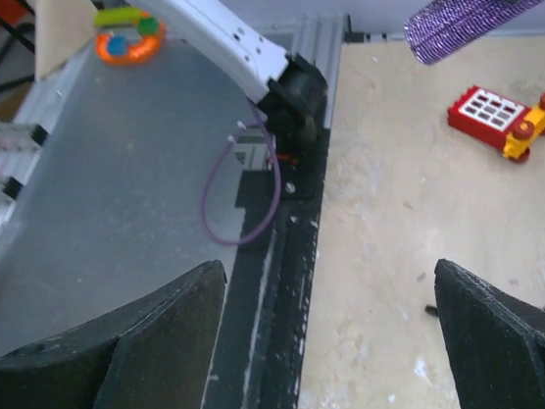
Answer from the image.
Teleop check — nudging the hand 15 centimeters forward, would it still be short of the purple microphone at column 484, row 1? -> yes
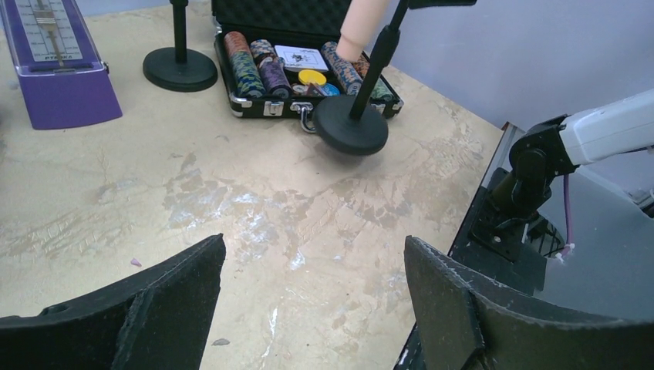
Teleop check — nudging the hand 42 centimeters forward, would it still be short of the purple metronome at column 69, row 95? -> no
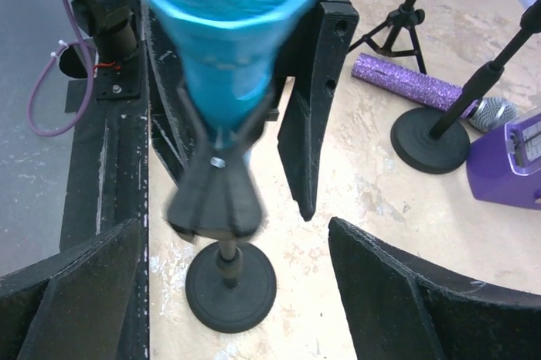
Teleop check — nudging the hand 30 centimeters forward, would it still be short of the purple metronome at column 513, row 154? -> no
